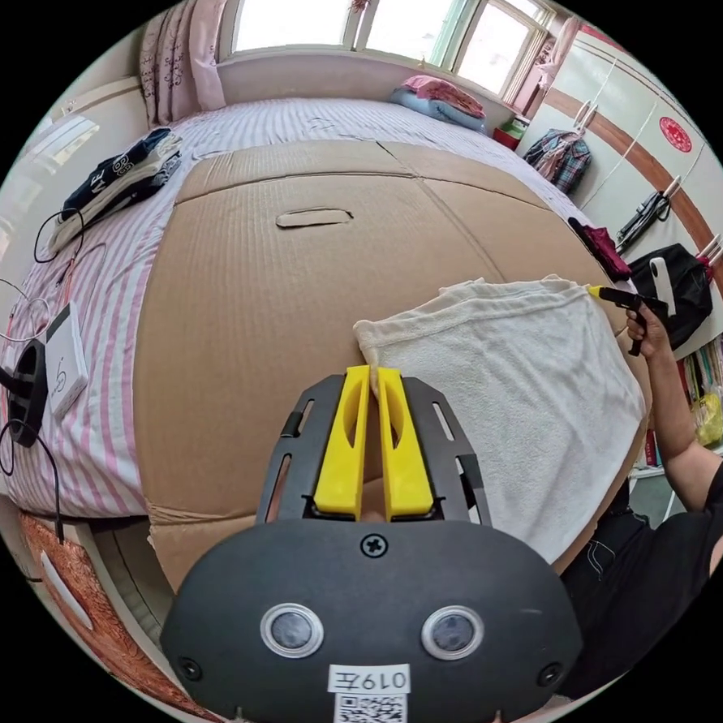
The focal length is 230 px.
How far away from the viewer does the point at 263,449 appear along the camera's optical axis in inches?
8.78

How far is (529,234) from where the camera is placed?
52.8cm

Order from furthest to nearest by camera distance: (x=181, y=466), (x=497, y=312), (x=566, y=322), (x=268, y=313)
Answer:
(x=566, y=322) → (x=497, y=312) → (x=268, y=313) → (x=181, y=466)

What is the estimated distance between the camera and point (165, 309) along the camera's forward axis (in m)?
0.27

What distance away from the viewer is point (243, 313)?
0.28m

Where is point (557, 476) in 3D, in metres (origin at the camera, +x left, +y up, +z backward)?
(-0.296, -0.173, -0.239)

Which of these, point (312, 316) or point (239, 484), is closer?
point (239, 484)

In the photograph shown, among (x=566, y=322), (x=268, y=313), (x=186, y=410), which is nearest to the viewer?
(x=186, y=410)

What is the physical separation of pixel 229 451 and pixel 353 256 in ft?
1.07

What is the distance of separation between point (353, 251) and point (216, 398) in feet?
0.97

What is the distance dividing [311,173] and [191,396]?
0.57 metres

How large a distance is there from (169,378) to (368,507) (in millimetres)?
288

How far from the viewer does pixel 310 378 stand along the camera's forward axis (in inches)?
10.31

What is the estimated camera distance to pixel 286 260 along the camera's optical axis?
0.33 meters

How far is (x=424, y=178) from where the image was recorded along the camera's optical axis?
0.53 metres

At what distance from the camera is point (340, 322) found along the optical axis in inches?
11.67

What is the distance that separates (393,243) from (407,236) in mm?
42

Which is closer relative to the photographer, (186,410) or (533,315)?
(186,410)

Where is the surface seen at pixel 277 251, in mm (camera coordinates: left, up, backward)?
(136, 179, -334)

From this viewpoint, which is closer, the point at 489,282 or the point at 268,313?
the point at 268,313

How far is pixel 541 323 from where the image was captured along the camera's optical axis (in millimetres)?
353

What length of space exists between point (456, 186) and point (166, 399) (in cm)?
86.8

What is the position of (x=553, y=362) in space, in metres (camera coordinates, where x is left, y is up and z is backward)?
(-0.342, 0.001, -0.319)
